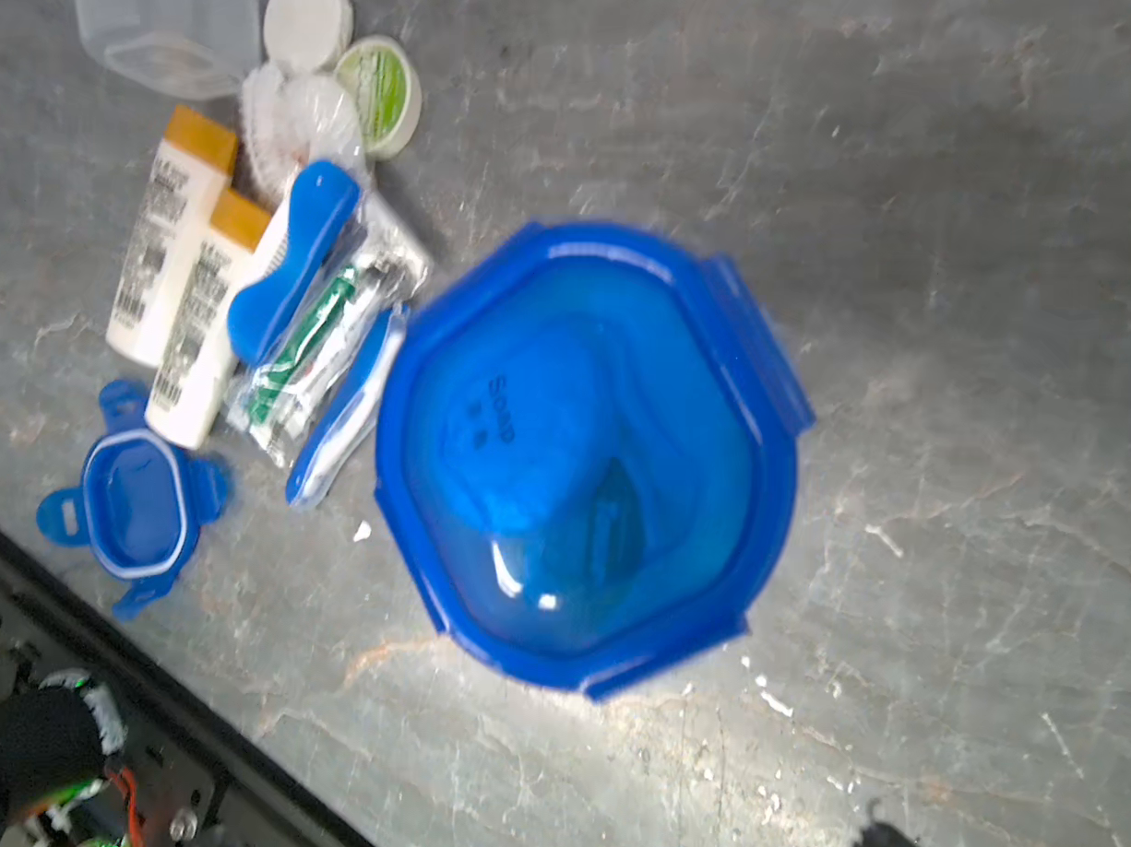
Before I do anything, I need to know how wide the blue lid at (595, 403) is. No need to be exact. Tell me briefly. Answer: Somewhere near 8 cm.
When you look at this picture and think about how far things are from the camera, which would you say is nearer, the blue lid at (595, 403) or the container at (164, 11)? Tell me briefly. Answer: Pretty sure it's the blue lid.
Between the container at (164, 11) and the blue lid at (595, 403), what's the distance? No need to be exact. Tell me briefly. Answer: Looks like 29 cm.
